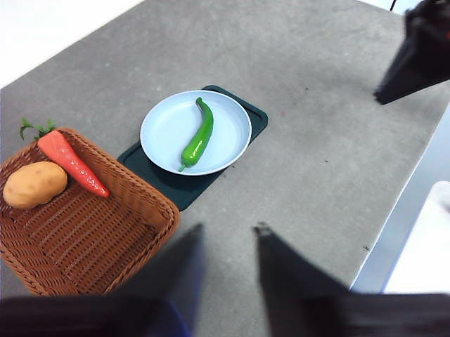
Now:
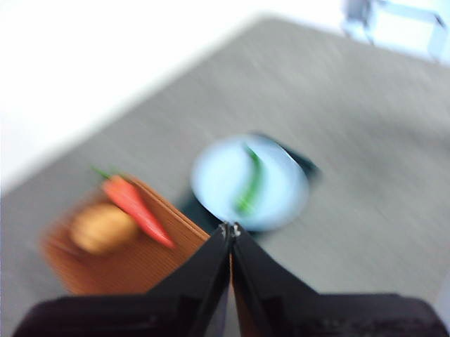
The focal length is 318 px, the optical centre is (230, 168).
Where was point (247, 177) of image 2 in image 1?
[195, 128]
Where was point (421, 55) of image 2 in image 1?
[373, 3]
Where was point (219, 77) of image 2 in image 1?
[166, 19]
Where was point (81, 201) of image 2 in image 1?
[13, 155]
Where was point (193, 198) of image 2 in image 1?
[138, 150]
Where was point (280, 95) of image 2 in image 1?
[231, 41]
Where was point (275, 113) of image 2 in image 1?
[226, 60]
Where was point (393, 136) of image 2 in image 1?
[342, 85]
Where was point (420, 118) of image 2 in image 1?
[368, 67]
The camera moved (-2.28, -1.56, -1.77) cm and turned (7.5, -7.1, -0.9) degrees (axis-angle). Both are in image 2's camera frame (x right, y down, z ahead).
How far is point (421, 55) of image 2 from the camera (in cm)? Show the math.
In image 1: (373, 3)
Lens distortion: small
Corrected for the turn = (373, 3) rotated by (-7.5, 7.1, 0.9) degrees = (416, 47)
Parallax in y = 47 - 55 = -8 px, too small to triangulate
Estimated depth ~ 85.9 cm
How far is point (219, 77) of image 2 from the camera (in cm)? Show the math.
In image 1: (166, 19)
Lens distortion: small
Corrected for the turn = (166, 19) rotated by (-7.5, 7.1, 0.9) degrees = (210, 68)
Parallax in x = 210 - 219 = -9 px, too small to triangulate
Estimated depth ~ 88.8 cm
